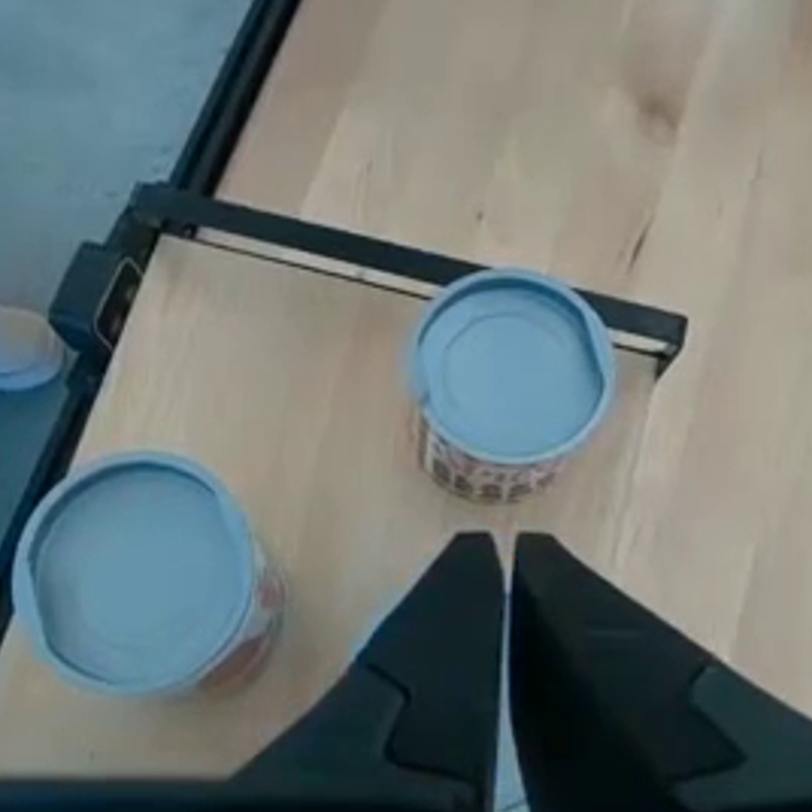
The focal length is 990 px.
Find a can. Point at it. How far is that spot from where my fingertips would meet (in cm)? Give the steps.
Where the fingertips would meet: pixel (486, 597), depth ~ 10.9 cm
Can: pixel (149, 598), depth ~ 26.9 cm
Ahead = object depth - fingertip depth = 26.9 - 10.9 = 16.0 cm
Right of the fingertips ~ -7.7 cm
Down from the fingertips ~ 2.8 cm
Straight-line distance = sqrt(ahead**2 + right**2 + down**2) = sqrt(16.0**2 + (-7.7)**2 + 2.8**2) = 18.0 cm
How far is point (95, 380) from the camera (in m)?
0.513
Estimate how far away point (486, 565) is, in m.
0.101
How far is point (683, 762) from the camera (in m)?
0.061
